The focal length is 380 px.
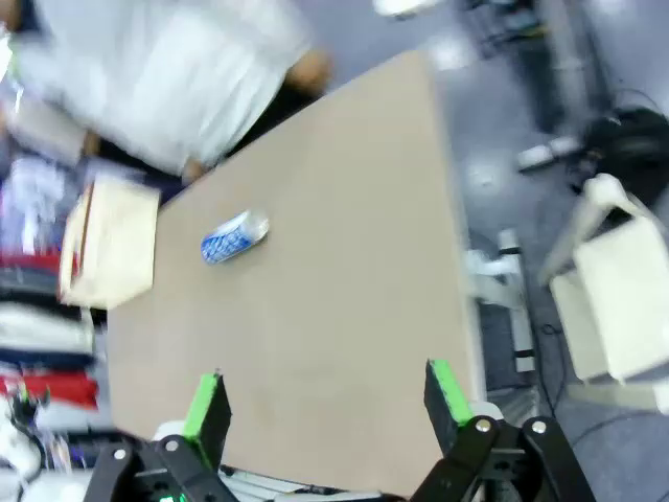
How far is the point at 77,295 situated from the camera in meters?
0.930

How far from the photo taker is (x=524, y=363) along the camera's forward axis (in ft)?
3.603

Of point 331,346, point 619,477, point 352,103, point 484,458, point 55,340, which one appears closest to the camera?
point 484,458

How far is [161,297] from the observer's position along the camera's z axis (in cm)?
85.3

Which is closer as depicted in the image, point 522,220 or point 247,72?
point 247,72

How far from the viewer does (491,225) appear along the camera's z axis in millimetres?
1253

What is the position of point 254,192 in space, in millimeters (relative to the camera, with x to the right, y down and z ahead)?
(-146, -120, 670)

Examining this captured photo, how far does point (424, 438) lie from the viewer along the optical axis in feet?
1.274

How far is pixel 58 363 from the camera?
1678mm

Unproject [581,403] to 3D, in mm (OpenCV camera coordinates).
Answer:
(812, 474, 983)

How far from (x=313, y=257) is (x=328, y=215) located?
0.065 meters

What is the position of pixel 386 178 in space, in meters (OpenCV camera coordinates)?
(0.068, -0.107, 0.489)

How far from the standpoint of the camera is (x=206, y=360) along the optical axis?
68.6 cm

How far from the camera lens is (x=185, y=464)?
83mm

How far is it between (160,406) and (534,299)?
45.74 inches

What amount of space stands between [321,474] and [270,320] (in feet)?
0.816

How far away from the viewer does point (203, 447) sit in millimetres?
99

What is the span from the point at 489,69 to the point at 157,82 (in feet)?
4.172

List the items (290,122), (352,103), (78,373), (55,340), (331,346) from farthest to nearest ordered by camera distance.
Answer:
(78,373) > (55,340) > (290,122) > (352,103) > (331,346)

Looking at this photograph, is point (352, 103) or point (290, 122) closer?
point (352, 103)

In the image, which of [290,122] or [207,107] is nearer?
[290,122]

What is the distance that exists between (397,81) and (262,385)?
1.675 ft

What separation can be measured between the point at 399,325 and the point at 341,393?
0.124 meters
